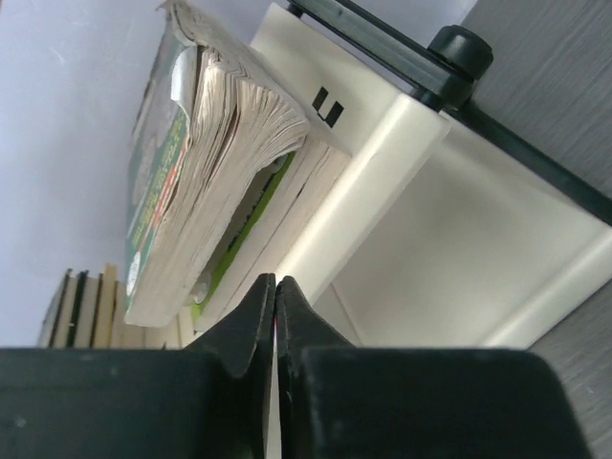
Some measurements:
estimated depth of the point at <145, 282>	187 mm
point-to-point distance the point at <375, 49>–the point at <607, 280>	241 mm
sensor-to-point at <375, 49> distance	178 mm
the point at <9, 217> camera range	513 mm
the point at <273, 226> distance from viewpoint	204 mm
